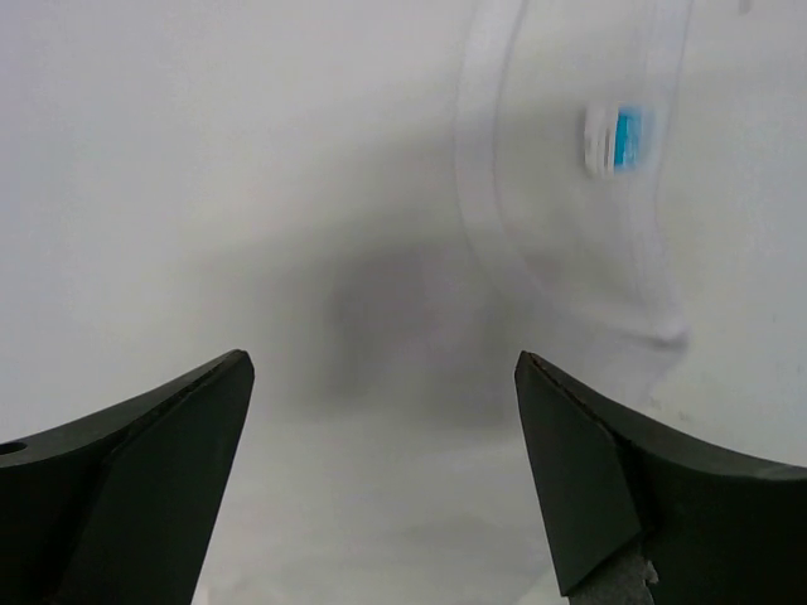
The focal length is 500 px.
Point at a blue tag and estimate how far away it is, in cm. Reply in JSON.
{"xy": [628, 122], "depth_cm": 17.8}
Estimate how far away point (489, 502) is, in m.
0.255
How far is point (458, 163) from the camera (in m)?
0.183
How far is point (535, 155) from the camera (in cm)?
18.2
